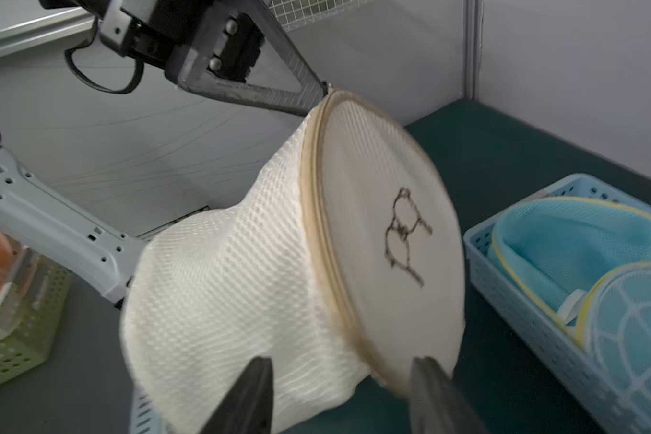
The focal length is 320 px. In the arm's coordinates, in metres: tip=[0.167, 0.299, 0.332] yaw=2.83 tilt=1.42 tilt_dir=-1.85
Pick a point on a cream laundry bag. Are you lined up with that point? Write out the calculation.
Cream laundry bag: at (317, 277)
Going straight down, the gripper lands: below the picture
Error right in the picture ≈ -0.007 m
Error up in the picture ≈ 0.027 m
Picture right, in the arm's axes = (cos(yaw), sin(yaw)) = (cos(2.83), sin(2.83)) = (-0.952, 0.307)
Picture up, in the arm's axes = (-sin(yaw), cos(yaw)) = (-0.307, -0.952)
Move = error right × picture right + error up × picture up = -0.007 × (-0.952, 0.307) + 0.027 × (-0.307, -0.952) = (-0.002, -0.028) m
New position = tip + move = (0.167, 0.299) + (-0.002, -0.028) = (0.165, 0.271) m
Length of the move = √((-0.002)² + (-0.028)²) = 0.028 m
Lined up (within 0.02 m)? 0.028 ≥ 0.02, so no
